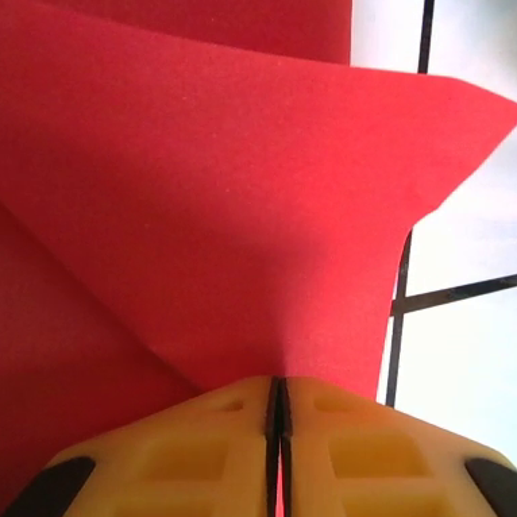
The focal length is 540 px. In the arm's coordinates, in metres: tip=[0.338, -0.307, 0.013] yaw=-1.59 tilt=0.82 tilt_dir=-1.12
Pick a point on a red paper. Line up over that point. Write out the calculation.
Red paper: pixel (114, 219)
Going straight down, the gripper lands at: (264, 392)
Gap right in the image ≈ -0.029 m
Gap up in the image ≈ 0.034 m
Image right, in the arm's axes = (cos(yaw), sin(yaw)) = (cos(-1.59), sin(-1.59)) = (-0.019, -1.000)
Image up, in the arm's axes = (-sin(yaw), cos(yaw)) = (1.000, -0.019)
Move = gap right × image right + gap up × image up = -0.029 × (-0.019, -1.000) + 0.034 × (1.000, -0.019) = (0.035, 0.028) m
Target = tip + move = (0.338, -0.307) + (0.035, 0.028) = (0.373, -0.279) m
Distance to move = √(0.035² + 0.028²) = 0.045 m
Lined up to begin with (within 0.02 m)? 0.045 ≥ 0.02, so no
